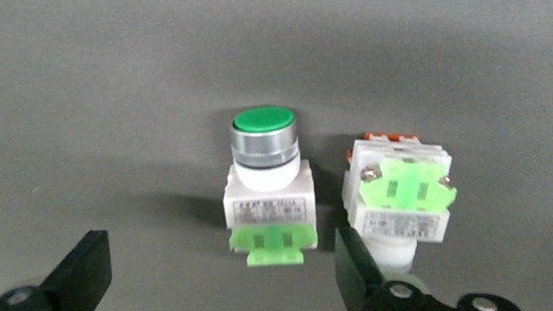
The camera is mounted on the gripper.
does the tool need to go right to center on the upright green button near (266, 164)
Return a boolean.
True
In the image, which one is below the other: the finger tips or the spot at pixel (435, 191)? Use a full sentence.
In the image, the finger tips are below the spot at pixel (435, 191).
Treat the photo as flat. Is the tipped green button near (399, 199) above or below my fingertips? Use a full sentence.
In the photo, the tipped green button near (399, 199) is above the fingertips.
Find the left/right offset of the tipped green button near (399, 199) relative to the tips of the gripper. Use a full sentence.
To line the gripper up with the tipped green button near (399, 199), it needs to move 0.070 meters to the right.
